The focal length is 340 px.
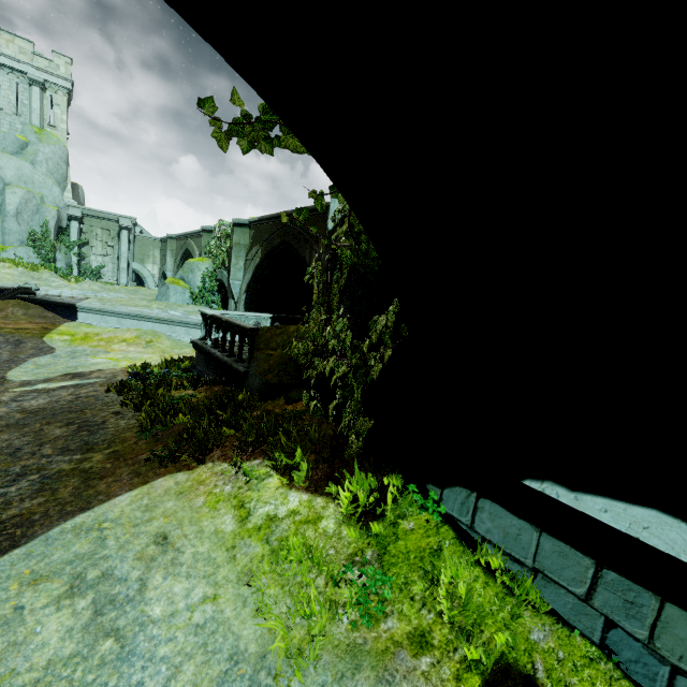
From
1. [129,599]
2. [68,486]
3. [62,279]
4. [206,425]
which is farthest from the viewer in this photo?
[62,279]

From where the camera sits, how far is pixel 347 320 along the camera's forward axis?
5.25 metres

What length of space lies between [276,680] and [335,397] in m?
3.26

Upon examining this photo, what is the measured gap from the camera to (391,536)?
156 inches

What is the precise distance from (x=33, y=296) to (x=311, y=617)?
1921 cm

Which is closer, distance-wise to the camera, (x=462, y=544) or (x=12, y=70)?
(x=462, y=544)

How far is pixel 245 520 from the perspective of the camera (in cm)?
414

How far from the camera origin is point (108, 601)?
3.22 metres

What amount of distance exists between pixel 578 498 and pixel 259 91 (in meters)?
4.35

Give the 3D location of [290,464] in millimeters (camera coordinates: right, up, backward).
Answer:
(-710, -1614, -4590)

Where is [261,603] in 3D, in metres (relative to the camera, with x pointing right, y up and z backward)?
(-0.75, -2.39, -3.15)

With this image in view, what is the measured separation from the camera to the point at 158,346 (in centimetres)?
1366

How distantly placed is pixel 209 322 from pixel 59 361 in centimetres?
533

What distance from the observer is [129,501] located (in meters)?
4.32

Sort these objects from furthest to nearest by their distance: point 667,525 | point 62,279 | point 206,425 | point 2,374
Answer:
point 62,279, point 2,374, point 206,425, point 667,525

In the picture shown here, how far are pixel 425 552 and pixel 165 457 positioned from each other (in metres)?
3.85

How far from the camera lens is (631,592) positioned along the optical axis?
112 inches

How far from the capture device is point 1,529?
384cm

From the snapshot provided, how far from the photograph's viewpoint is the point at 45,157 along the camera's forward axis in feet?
84.9

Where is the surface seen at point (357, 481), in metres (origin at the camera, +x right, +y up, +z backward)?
(0.19, -1.85, -4.62)

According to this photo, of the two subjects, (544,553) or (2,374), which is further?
(2,374)

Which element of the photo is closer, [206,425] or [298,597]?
[298,597]

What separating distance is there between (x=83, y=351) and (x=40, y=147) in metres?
24.1
